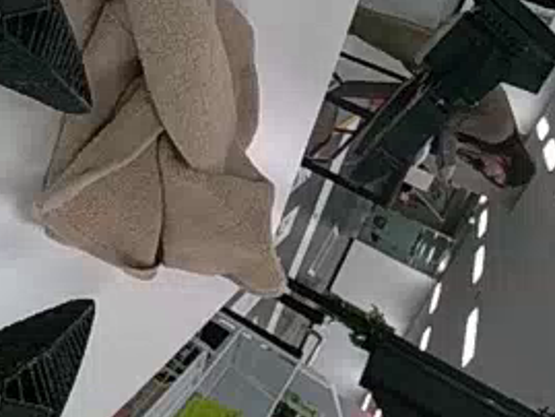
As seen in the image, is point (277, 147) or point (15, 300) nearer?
point (15, 300)

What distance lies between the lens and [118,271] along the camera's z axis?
0.409m

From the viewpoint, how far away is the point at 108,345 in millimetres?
456

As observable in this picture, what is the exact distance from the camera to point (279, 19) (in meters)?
0.467

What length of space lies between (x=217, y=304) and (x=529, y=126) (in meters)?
8.488

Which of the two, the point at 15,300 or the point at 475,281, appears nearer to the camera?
the point at 15,300

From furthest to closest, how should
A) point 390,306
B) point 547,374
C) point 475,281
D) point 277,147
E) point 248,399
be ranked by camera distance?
point 390,306, point 475,281, point 547,374, point 248,399, point 277,147

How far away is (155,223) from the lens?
0.287m

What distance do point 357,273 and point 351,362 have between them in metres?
2.624

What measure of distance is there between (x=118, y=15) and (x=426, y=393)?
2078 mm

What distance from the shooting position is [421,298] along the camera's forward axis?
1089.6 centimetres

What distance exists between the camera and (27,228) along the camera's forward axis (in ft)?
0.915

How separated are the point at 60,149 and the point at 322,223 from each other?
696.1 cm

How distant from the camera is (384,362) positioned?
201.6cm

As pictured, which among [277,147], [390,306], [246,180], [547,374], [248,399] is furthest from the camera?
[390,306]

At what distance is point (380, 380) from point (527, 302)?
4059 millimetres

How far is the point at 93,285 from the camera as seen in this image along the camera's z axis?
0.381 metres

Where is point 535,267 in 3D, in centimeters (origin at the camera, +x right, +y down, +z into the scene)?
(307.6, 70.2, 542.6)

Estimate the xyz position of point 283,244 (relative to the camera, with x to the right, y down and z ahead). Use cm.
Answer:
(7.0, 43.7, 545.4)

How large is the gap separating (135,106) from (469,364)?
6900mm

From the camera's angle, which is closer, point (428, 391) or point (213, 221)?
point (213, 221)

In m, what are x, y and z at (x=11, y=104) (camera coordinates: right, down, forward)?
(-0.140, -0.055, 0.230)

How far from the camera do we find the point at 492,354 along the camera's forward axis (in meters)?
5.616
